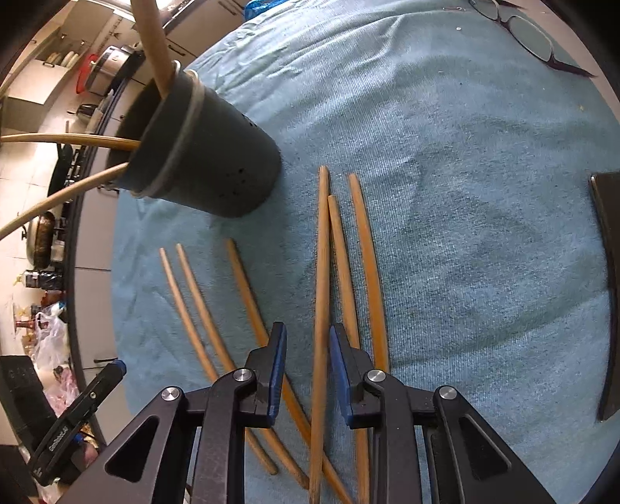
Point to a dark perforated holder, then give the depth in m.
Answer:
(217,155), 0.111 m

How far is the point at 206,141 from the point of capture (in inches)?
3.95

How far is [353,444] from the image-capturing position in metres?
0.115

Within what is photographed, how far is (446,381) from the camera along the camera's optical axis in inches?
3.86

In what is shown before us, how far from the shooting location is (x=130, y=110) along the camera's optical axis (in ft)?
0.324

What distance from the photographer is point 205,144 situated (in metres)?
0.101

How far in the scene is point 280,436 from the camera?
0.457 feet

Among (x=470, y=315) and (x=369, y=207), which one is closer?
(x=470, y=315)

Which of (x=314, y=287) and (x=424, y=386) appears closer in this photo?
(x=424, y=386)

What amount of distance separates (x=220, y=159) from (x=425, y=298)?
0.130 meters

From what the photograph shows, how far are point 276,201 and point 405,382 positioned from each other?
138mm

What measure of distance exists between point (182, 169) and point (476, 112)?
17.5 cm

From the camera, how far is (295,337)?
0.464ft

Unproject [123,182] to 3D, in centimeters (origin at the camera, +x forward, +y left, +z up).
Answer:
(8.7, 9.1, 4.3)

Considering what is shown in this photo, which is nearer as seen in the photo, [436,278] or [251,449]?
[436,278]

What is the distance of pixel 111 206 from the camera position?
0.757 meters

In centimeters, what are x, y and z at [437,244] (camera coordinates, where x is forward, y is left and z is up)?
(10.8, -6.7, 1.2)

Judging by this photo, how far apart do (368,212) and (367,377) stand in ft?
0.284
